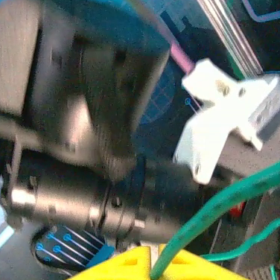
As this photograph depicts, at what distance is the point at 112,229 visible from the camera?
16.3cm

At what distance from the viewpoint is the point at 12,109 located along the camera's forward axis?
0.129m

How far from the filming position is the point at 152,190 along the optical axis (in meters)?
0.166

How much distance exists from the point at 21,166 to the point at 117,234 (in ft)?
0.210

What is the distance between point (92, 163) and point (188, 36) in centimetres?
68.9

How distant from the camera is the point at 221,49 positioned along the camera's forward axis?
798 mm

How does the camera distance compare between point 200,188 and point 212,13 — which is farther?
point 212,13

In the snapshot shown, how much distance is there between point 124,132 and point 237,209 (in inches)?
3.08

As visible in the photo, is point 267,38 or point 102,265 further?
point 267,38

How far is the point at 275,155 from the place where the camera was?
0.570 metres

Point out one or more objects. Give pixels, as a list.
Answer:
- green cable [246, 188]

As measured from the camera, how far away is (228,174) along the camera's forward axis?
179mm

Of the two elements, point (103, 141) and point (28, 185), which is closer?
point (103, 141)

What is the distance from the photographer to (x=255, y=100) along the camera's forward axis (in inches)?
6.83

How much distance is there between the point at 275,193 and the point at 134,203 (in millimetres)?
107

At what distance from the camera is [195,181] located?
17.5 cm

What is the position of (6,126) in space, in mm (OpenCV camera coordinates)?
(-60, -6, 133)

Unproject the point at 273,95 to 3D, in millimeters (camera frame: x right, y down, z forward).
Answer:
(80, -27, 174)
